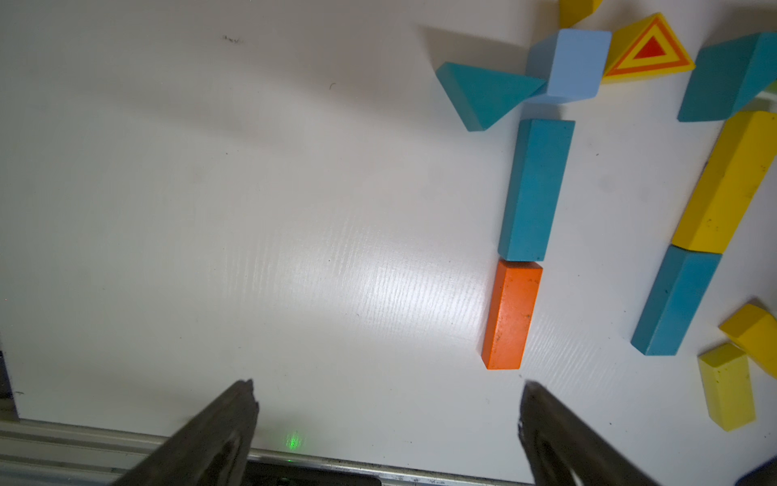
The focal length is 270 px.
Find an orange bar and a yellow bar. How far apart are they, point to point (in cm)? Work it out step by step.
Orange bar: at (516, 284), depth ≈ 20.5 cm
Yellow bar: at (702, 218), depth ≈ 19.7 cm
Gap in the image plane ≈ 14.0 cm
Depth gap = 20.5 - 19.7 = 0.8 cm
Straight-line distance = √(gap in the image plane² + depth gap²) = √(14.0² + 0.8²) = 14.0 cm
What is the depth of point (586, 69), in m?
0.15
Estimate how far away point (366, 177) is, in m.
0.19
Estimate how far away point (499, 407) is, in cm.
26.4
